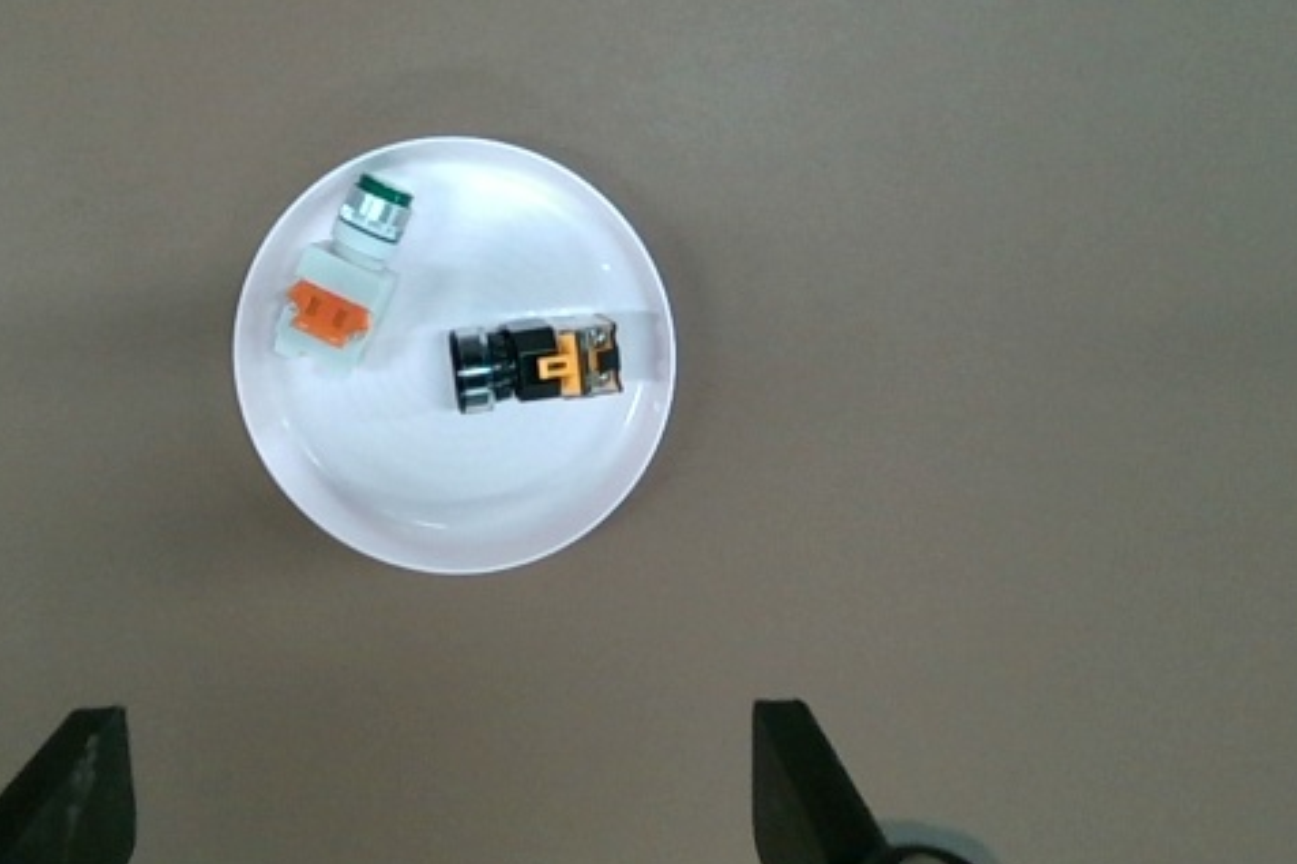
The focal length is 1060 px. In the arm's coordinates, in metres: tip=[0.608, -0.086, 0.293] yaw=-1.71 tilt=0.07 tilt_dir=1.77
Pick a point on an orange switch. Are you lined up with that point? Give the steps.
Orange switch: pixel (543, 369)
Spot straight below the gripper: (523, 396)
Error right in the picture: about 0.009 m
Error up in the picture: about 0.011 m
Picture right, in the arm's axes = (cos(yaw), sin(yaw)) = (cos(-1.71), sin(-1.71)) = (-0.139, -0.990)
Picture up, in the arm's axes = (-sin(yaw), cos(yaw)) = (0.990, -0.139)
Move = error right * picture right + error up * picture up = 0.009 * (-0.139, -0.990) + 0.011 * (0.990, -0.139) = (0.010, -0.010) m
Target = tip + move = (0.608, -0.086) + (0.010, -0.010) = (0.618, -0.096) m
Distance to move = sqrt(0.010^2 + (-0.010)^2) = 0.014 m
Lined up (within 0.02 m)? 0.014 < 0.02, so yes
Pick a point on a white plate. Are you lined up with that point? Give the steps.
White plate: pixel (453, 497)
Spot straight below the gripper: (523, 396)
Error right in the picture: about -0.032 m
Error up in the picture: about -0.052 m
Picture right, in the arm's axes = (cos(yaw), sin(yaw)) = (cos(-1.71), sin(-1.71)) = (-0.139, -0.990)
Picture up, in the arm's axes = (-sin(yaw), cos(yaw)) = (0.990, -0.139)
Move = error right * picture right + error up * picture up = -0.032 * (-0.139, -0.990) + (-0.052) * (0.990, -0.139) = (-0.047, 0.039) m
Target = tip + move = (0.608, -0.086) + (-0.047, 0.039) = (0.561, -0.047) m
Distance to move = sqrt((-0.047)^2 + 0.039^2) = 0.061 m
Lined up (within 0.02 m)? 0.061 >= 0.02, so no
